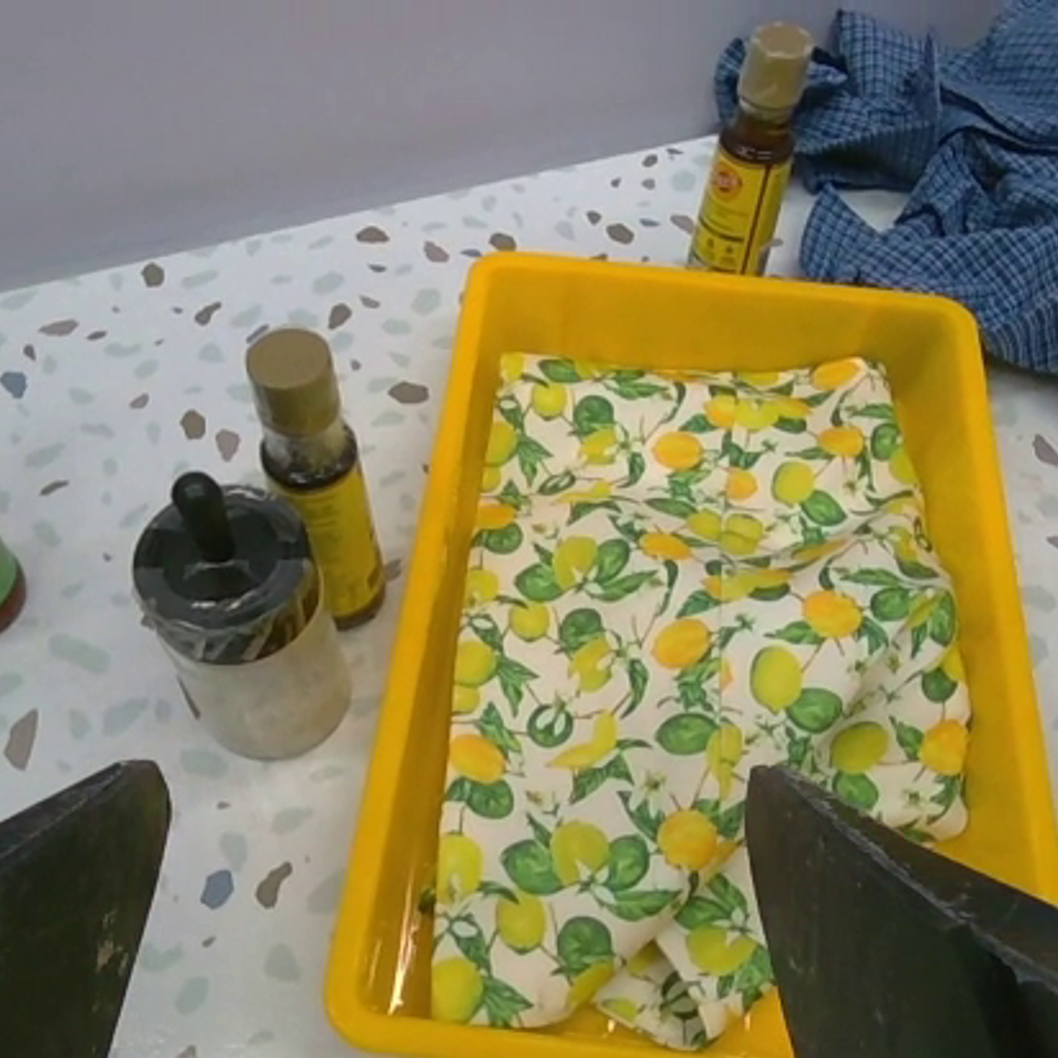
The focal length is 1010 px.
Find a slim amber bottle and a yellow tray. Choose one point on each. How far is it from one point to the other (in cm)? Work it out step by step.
Slim amber bottle: at (753, 152), depth ≈ 47.0 cm
Yellow tray: at (558, 306), depth ≈ 50.3 cm
Difference in the image plane ≈ 11.0 cm
Depth difference = 50.3 - 47.0 = 3.3 cm
Distance = √(difference in the image plane² + depth difference²) = √(11.0² + 3.3²) = 11.5 cm
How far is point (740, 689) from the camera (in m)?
0.376
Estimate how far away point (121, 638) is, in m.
0.452
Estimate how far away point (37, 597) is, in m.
0.462
